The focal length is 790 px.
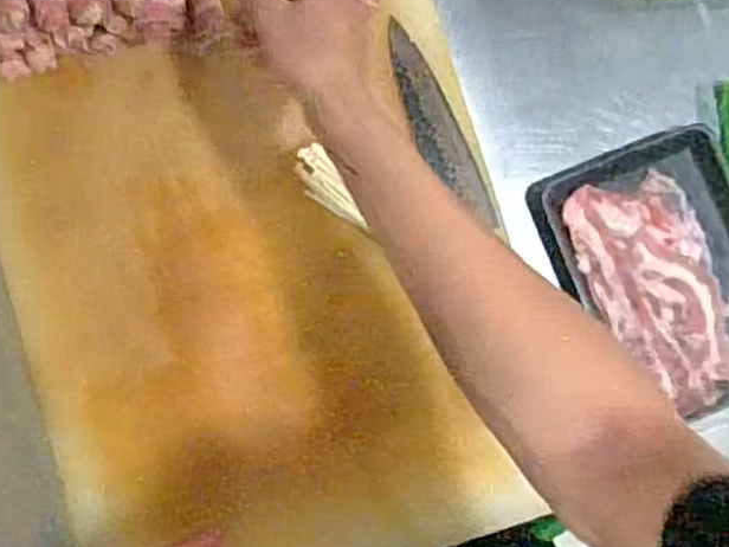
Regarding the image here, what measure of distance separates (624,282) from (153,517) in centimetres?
41.8

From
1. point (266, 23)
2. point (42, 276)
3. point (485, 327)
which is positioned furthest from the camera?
point (42, 276)

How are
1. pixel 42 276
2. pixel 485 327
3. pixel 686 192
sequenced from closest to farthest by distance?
pixel 485 327, pixel 42 276, pixel 686 192

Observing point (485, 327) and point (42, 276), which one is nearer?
point (485, 327)

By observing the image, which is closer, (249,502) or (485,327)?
(485,327)

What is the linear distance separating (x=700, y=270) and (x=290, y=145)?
1.160 ft

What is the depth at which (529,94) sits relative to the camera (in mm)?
738

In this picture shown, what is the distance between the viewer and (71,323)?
604mm

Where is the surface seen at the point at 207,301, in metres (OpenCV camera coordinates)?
(-0.126, 0.022, 0.618)

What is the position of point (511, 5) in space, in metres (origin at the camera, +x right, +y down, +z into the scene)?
(0.132, -0.246, 0.729)

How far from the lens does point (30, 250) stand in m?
0.607

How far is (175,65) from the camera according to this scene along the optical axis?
24.47 inches

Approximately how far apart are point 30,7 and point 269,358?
318 mm

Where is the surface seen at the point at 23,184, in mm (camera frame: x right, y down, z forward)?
(-272, -71, 609)

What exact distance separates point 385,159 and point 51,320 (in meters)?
0.310

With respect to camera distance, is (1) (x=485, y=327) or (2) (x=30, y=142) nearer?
(1) (x=485, y=327)

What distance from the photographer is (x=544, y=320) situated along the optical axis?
1.432 feet

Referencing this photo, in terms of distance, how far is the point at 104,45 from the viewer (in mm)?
615

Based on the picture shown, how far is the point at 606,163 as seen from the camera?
2.178ft

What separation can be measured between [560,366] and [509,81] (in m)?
0.392

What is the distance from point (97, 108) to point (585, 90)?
0.421 m

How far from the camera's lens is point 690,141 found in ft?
2.170

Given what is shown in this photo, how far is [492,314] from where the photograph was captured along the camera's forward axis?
1.462 ft
